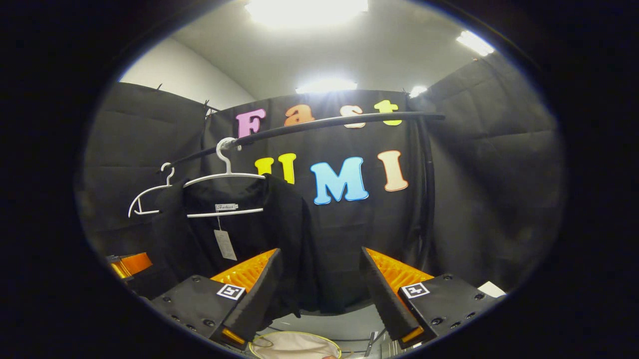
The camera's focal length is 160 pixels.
point (400, 190) observed depth ... 96 centimetres
range delta point (418, 189) minus point (272, 130) ... 62 centimetres
range to point (291, 82) ... 242 centimetres
closer to camera (point (263, 130) vs point (286, 87)) ... point (263, 130)
point (349, 166) depth estimate ... 103 centimetres
point (263, 130) ↔ point (400, 190) distance ... 115 centimetres
point (272, 130) to point (418, 189) dist ... 97 centimetres
Euclidean point (286, 87)–point (349, 166) ... 268 centimetres
